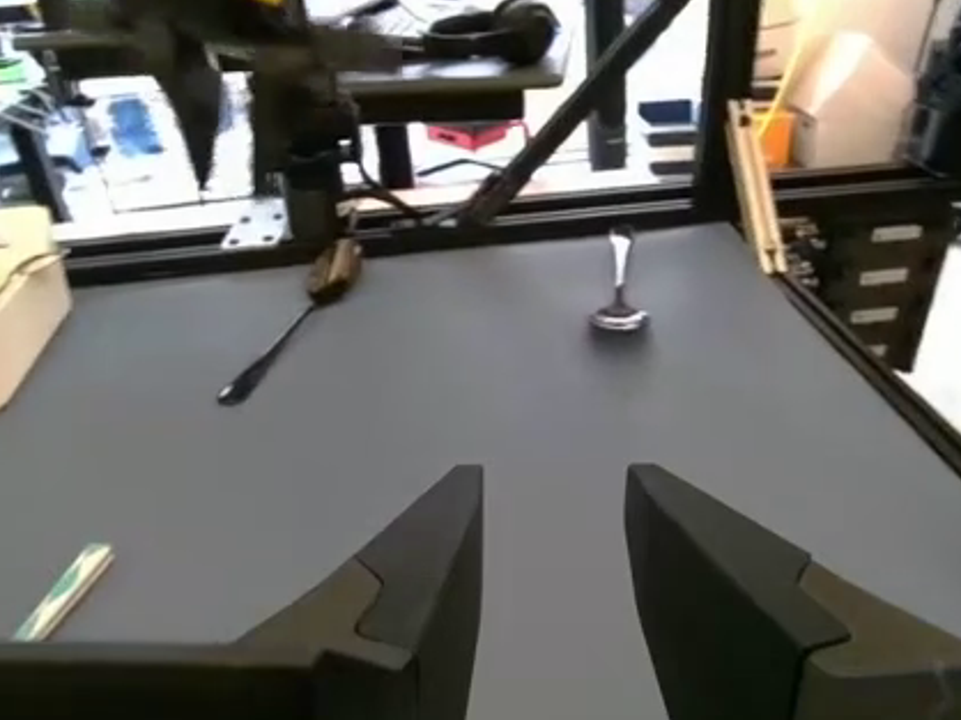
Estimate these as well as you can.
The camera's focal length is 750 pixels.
The silver spoon seen at column 617, row 318 is on the left or the right of the end effector? -> Right.
How much further along its pointing direction must the tool tip go to reach the level of the silver spoon seen at column 617, row 318? -> 40.7 cm.
